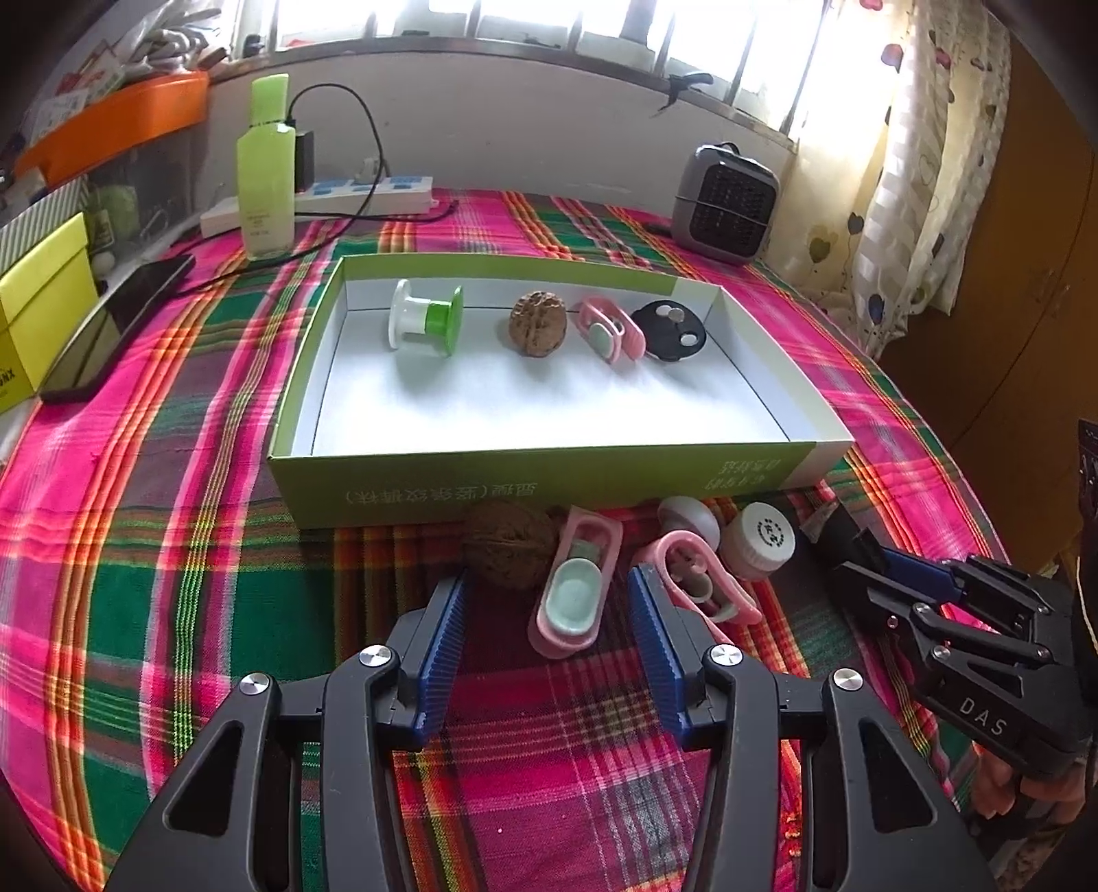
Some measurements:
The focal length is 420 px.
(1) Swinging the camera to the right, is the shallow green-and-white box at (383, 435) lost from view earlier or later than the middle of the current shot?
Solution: Earlier
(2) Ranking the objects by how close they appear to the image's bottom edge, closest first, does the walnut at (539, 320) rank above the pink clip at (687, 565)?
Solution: No
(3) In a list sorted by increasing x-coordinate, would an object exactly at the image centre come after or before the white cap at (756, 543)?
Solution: Before
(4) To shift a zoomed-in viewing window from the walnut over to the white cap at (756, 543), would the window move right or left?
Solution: Right
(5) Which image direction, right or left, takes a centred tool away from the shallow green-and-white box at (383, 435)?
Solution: Right
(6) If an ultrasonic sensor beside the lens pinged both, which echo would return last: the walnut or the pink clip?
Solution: The walnut
